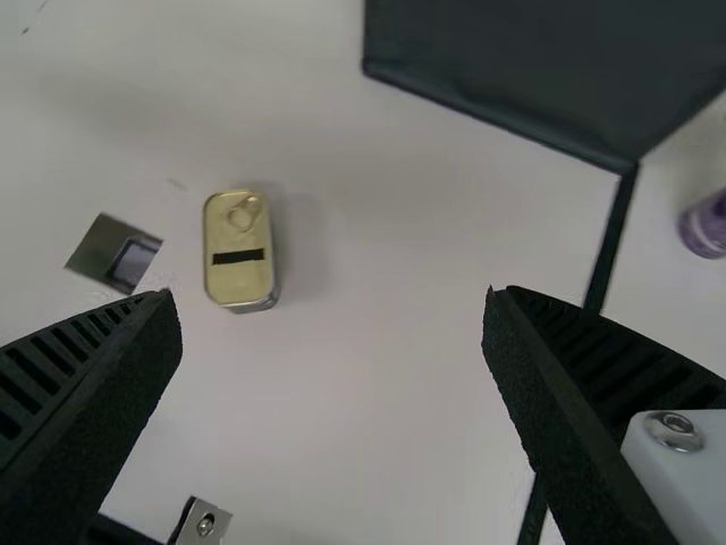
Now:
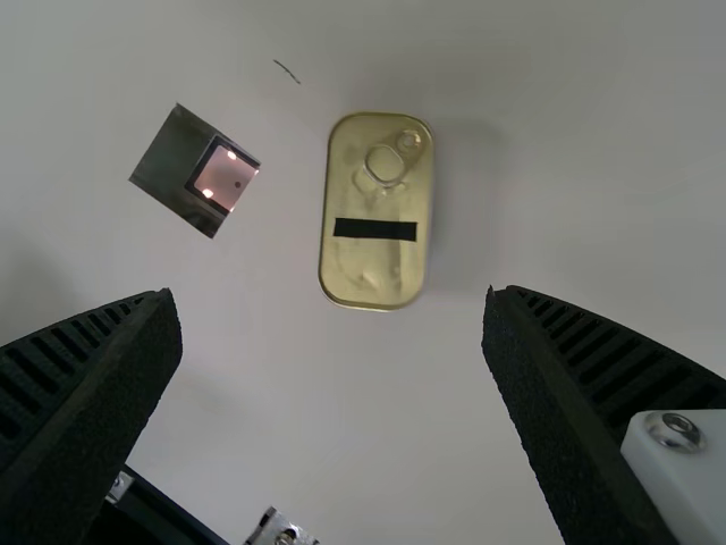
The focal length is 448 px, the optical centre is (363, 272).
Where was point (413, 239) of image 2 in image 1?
[262, 258]
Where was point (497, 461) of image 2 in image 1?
[356, 413]
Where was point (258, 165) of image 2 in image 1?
[161, 242]
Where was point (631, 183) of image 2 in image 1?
[399, 217]
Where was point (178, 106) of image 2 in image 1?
[102, 214]
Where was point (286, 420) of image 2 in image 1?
[197, 420]
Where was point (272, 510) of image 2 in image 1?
[192, 499]
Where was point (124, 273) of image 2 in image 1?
hidden
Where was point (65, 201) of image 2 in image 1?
[10, 291]
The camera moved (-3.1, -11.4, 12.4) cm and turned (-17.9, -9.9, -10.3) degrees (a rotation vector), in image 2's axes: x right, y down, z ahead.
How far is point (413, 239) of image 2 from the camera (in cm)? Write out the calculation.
Same point in image 1: (262, 258)
Lens distortion: small
With the camera's turn undone = (262, 258) rotated by (17.9, 9.9, 10.3) degrees = (355, 102)
Parallax in y = 102 - 239 = -137 px
Pixels from centre = 102 - 272 = -170 px
Depth = (focal length * move down - pixels from centre * move ahead) / parallax = (448 * (-11.4) - (-170) * 12.4) / (-137) = (-5107.2 - (-2108)) / (-137) = -2999.2 / (-137) = 21.9 cm
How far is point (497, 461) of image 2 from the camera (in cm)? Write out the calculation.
Same point in image 1: (356, 413)
Lens distortion: small
With the camera's turn undone = (356, 413) rotated by (17.9, 9.9, 10.3) degrees = (421, 273)
Parallax in y = 273 - 461 = -188 px
Pixels from centre = 273 - 272 = 1 px
Depth = (focal length * move down - pixels from centre * move ahead) / parallax = (448 * (-11.4) - 1 * 12.4) / (-188) = (-5107.2 - 12.4) / (-188) = -5119.6 / (-188) = 27.2 cm
